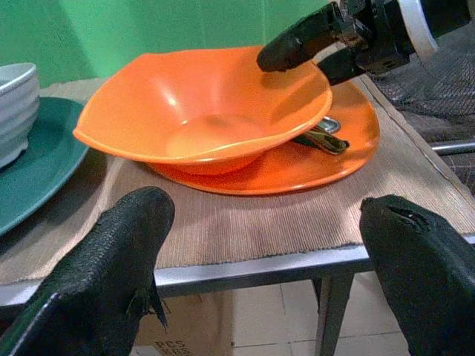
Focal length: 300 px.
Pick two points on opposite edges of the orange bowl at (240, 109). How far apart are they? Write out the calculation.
Real span ~ 16.2 cm
Endpoints: (79, 118), (329, 105)
Span in the image = sqrt((329 - 79)**2 + (118 - 105)**2) = 250 px
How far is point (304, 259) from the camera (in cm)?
17.5
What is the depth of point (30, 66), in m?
0.26
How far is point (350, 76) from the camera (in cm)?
23.8
